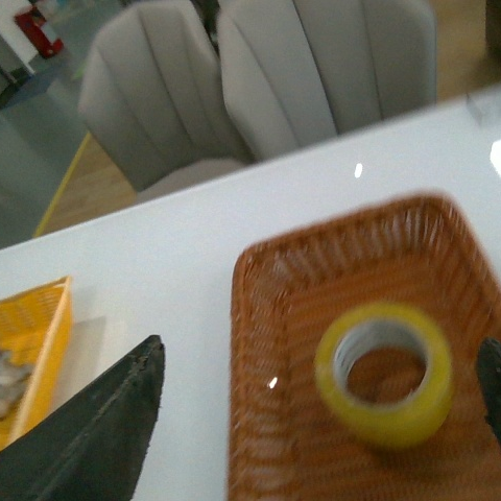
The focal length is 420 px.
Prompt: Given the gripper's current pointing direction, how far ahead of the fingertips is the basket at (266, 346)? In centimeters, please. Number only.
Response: 25

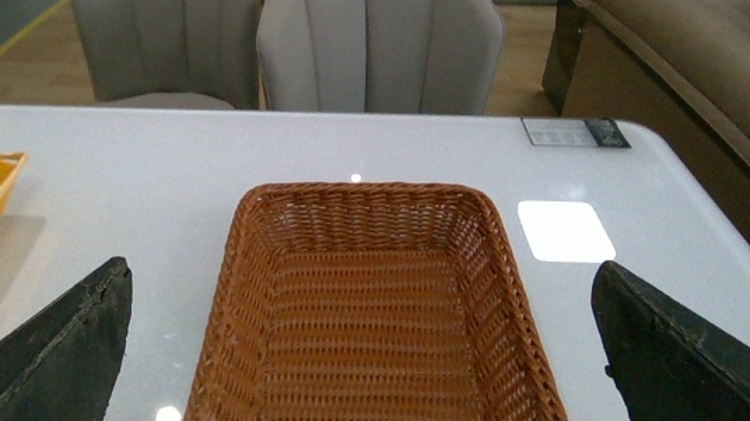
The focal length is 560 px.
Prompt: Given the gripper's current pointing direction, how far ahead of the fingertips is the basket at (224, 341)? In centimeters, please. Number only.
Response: 21

